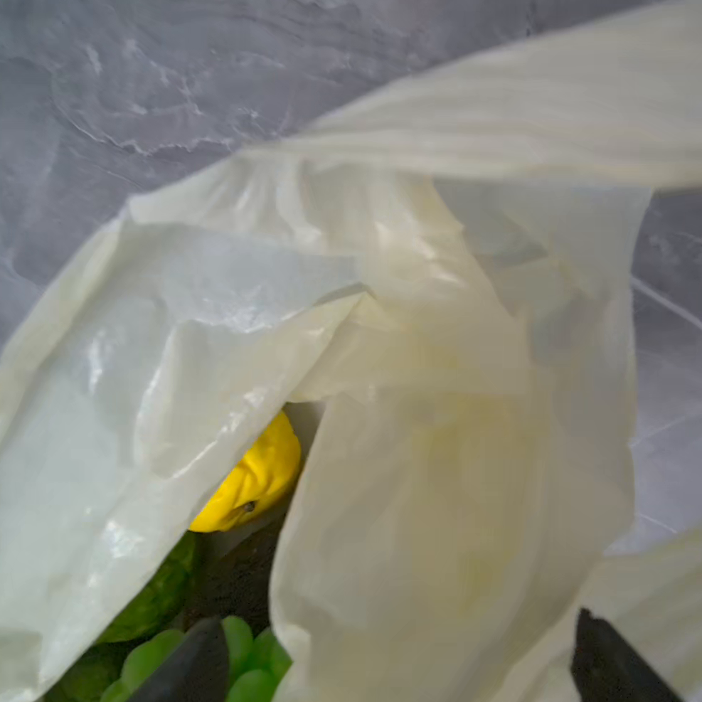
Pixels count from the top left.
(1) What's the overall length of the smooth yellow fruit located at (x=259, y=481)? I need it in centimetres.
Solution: Somewhere around 5.5 centimeters.
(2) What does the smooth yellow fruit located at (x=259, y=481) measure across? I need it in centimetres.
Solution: I'd estimate 2.5 centimeters.
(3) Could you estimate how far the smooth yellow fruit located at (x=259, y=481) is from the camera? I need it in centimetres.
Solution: About 22.2 centimeters.
